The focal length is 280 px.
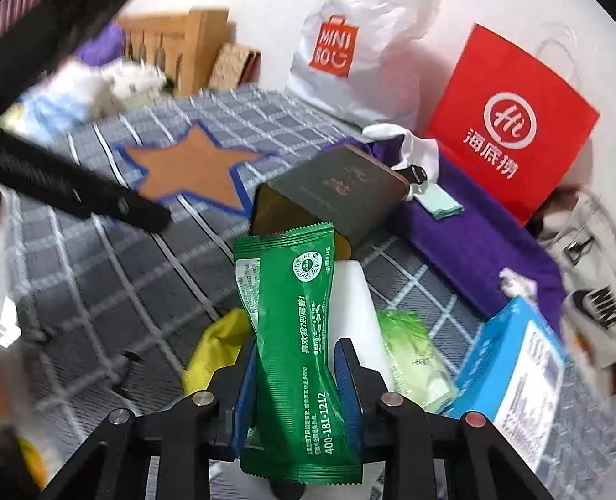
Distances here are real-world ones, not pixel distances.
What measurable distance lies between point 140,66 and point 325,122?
1.22 metres

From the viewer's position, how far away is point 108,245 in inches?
7.17

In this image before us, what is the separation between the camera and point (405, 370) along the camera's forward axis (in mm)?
137

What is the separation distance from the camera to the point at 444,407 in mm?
148

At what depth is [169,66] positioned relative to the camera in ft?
2.80

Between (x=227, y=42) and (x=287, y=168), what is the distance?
0.76 m

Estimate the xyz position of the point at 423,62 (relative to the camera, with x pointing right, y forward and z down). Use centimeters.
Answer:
(22.9, 43.3, -37.6)

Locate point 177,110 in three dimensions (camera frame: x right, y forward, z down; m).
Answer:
(-0.181, 0.332, -0.201)

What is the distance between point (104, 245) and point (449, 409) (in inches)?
11.12

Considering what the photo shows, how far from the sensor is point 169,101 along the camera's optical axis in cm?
34.2

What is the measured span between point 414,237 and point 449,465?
225mm

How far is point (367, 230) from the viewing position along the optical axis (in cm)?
18.1

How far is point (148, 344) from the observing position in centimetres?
14.7

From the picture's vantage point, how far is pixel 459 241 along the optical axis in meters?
0.31

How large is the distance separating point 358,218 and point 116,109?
110.1 centimetres

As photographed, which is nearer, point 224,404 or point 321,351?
point 224,404

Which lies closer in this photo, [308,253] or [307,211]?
[308,253]

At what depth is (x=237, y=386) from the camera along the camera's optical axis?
80 mm

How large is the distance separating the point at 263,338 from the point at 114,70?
1555mm

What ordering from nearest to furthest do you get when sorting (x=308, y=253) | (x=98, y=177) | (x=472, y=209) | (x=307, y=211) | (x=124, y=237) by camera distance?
(x=98, y=177)
(x=308, y=253)
(x=307, y=211)
(x=124, y=237)
(x=472, y=209)

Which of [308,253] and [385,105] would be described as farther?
[385,105]

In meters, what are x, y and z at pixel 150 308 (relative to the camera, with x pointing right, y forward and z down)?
(-0.104, 0.162, 0.037)

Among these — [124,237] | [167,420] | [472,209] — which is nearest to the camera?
[167,420]
